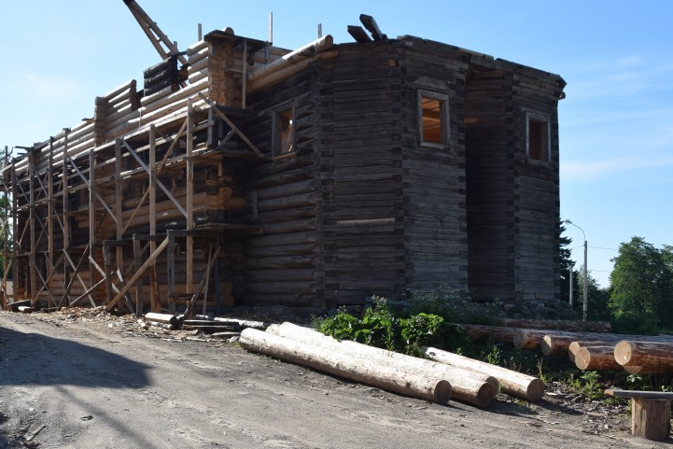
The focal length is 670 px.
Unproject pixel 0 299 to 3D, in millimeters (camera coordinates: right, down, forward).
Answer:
(-15636, 3448, 30324)

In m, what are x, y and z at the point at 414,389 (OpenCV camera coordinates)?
(1.05, 2.23, 9.04)

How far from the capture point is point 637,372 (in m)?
8.86

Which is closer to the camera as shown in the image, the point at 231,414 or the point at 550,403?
the point at 231,414

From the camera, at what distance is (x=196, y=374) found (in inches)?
402

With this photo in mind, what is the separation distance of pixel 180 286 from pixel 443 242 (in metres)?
8.00

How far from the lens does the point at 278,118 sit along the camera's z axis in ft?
59.1

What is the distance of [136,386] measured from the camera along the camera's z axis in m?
9.13

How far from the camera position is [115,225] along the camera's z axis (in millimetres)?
22795

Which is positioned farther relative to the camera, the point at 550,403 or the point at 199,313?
the point at 199,313

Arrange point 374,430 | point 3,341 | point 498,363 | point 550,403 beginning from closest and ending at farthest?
point 374,430, point 550,403, point 498,363, point 3,341

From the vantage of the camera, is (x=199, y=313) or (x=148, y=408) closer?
(x=148, y=408)

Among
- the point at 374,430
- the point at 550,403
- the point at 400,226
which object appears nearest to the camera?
the point at 374,430

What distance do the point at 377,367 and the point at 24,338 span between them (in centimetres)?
820

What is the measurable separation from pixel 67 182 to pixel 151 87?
536 cm

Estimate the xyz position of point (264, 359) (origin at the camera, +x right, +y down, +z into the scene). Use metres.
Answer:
(-1.31, 2.46, 12.09)

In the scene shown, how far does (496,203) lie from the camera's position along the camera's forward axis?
724 inches

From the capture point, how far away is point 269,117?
716 inches

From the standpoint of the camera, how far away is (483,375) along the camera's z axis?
353 inches

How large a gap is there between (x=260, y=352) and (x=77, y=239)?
590 inches

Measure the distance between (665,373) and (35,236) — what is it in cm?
2527

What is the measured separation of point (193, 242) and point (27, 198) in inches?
551

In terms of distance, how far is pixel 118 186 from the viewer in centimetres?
2095
